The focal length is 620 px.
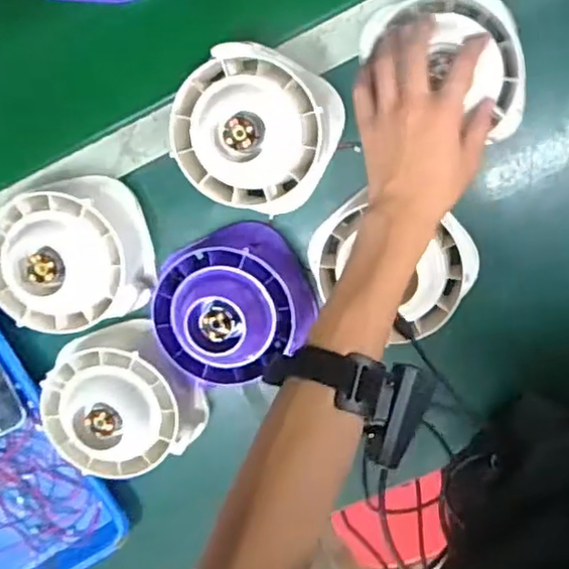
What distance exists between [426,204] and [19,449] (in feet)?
1.633

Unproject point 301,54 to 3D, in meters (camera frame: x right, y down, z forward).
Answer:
(0.018, -0.206, 0.538)

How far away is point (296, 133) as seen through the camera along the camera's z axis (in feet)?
1.703

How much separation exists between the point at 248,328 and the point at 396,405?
0.182m

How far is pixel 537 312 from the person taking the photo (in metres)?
0.555

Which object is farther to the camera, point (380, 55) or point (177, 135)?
point (177, 135)

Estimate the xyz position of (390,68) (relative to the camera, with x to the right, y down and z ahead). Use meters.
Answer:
(0.082, -0.165, 0.450)

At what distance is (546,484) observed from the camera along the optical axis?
368 millimetres

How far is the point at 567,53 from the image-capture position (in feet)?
1.654

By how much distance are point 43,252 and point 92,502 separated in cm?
28.2

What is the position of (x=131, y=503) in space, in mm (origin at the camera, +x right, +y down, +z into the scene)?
(-144, 214, 717)

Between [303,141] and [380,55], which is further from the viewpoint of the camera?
[303,141]

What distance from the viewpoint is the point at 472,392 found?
0.574 meters

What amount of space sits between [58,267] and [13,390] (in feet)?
0.543

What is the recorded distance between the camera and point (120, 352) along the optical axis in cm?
61.6

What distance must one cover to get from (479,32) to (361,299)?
23.2 centimetres

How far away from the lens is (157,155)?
0.604 metres

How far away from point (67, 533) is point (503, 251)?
20.54 inches

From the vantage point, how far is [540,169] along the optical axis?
0.522m

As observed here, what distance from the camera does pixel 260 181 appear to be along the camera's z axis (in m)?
0.541
